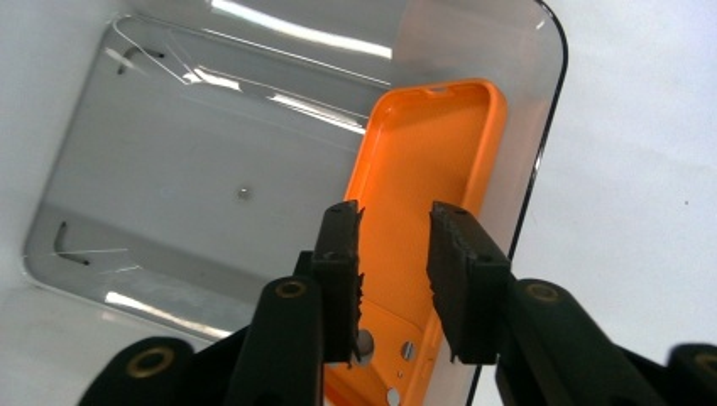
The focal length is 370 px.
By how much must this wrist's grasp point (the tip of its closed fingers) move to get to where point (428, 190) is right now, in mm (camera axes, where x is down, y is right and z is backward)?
(-12, 23, -55)

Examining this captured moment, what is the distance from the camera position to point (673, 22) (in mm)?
204

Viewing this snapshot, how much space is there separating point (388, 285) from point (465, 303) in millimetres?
103

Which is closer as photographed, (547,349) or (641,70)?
(547,349)

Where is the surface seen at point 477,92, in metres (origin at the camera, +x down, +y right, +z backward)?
(-0.046, 0.049, -0.152)

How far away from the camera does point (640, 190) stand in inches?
7.87

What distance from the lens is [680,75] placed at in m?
0.20

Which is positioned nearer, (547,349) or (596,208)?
(547,349)

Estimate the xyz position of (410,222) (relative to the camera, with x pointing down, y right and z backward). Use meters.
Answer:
(0.009, 0.024, -0.172)

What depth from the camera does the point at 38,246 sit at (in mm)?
207

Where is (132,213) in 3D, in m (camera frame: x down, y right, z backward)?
(0.006, -0.128, -0.207)

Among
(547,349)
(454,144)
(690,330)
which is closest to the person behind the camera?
(547,349)

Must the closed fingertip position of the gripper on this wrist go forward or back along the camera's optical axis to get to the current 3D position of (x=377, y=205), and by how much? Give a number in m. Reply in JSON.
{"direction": "forward", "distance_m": 0.077}

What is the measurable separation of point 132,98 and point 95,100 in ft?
0.07

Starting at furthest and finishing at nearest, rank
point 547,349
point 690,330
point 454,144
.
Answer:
point 690,330 → point 454,144 → point 547,349

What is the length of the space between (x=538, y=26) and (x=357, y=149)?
12.3cm

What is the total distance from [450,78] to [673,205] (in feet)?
0.46

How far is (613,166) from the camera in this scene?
0.661 feet

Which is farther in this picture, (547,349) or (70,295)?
(70,295)

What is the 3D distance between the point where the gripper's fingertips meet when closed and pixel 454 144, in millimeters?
67

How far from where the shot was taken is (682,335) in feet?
0.63

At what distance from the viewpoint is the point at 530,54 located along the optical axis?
0.680 feet

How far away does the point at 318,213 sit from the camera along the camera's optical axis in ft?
0.67

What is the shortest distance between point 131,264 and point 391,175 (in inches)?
6.03

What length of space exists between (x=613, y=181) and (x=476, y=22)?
0.385 ft

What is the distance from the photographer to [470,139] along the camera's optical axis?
0.15 metres

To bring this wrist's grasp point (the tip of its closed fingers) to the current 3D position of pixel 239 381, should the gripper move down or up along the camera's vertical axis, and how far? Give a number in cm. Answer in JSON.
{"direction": "down", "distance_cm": 1.7}
